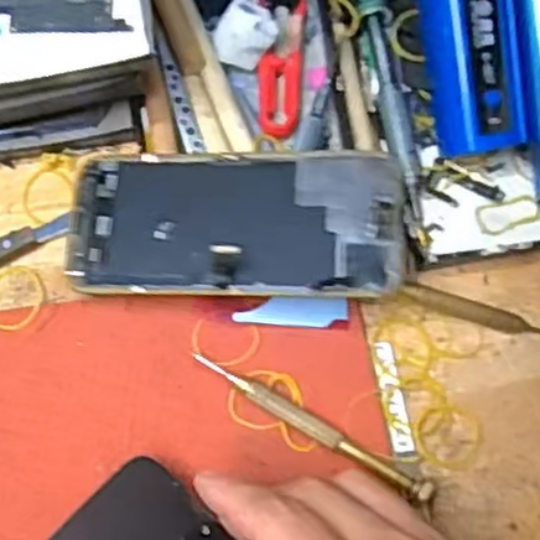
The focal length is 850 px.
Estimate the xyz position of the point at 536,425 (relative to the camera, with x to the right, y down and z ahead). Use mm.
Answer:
(114, 67, 373)

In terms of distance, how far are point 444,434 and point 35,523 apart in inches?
7.00

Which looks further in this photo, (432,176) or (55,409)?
(432,176)

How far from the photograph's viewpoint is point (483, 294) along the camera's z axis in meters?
0.39

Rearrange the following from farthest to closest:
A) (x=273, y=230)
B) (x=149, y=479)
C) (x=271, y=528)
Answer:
(x=273, y=230)
(x=149, y=479)
(x=271, y=528)

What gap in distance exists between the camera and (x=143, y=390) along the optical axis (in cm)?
36.1

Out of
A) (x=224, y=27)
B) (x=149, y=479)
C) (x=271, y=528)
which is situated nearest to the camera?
(x=271, y=528)

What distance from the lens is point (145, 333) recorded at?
14.57 inches

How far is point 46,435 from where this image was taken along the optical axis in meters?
0.35

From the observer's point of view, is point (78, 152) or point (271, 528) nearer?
point (271, 528)

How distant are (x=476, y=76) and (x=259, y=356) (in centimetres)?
15.2

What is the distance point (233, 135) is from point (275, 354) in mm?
103

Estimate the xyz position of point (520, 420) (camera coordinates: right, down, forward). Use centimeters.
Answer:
(10.8, 6.5, 37.4)

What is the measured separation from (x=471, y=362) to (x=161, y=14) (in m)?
0.21

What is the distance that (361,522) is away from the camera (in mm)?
282

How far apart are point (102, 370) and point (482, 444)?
0.546ft

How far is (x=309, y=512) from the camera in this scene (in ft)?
0.92

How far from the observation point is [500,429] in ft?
1.22

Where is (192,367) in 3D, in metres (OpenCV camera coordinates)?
(-0.034, 0.042, 0.366)

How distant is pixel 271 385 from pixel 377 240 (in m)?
0.07

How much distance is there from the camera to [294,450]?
0.36 metres

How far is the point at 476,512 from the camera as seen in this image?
0.36 metres
